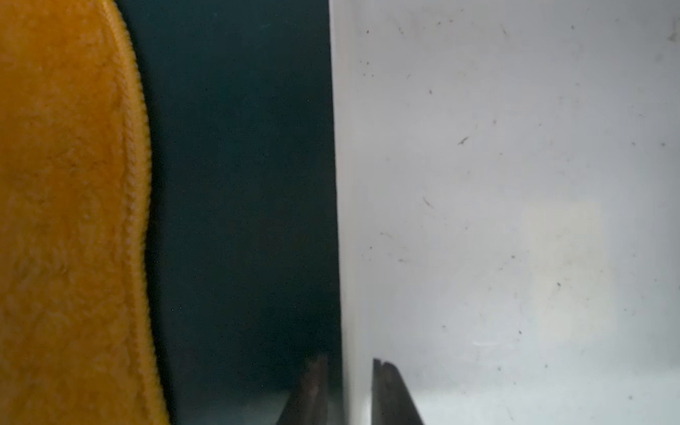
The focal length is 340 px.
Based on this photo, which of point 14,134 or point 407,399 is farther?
point 14,134

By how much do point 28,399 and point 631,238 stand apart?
225 mm

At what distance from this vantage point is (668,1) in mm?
129

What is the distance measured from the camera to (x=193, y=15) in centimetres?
13.1

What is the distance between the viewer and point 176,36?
131 mm

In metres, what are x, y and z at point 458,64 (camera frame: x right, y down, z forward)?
(0.046, -0.054, 0.129)

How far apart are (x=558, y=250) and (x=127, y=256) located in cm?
15.8

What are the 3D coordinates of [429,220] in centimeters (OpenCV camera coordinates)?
(3.4, 0.2, 13.0)

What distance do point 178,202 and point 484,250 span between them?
0.380 feet

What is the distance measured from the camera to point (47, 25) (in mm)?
125

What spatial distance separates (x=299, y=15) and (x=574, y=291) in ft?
0.477

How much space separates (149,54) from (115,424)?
12.5cm

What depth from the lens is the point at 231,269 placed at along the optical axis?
131 millimetres

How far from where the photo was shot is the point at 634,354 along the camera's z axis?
0.424 ft

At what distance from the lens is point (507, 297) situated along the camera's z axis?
0.129 metres

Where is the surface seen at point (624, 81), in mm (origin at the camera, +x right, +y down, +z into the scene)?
(113, -49, 129)

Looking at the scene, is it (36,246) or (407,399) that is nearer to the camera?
(407,399)

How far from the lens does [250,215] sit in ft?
0.430

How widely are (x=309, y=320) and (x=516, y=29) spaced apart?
0.132 m

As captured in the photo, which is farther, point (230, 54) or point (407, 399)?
point (230, 54)

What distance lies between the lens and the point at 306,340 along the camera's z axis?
131 millimetres
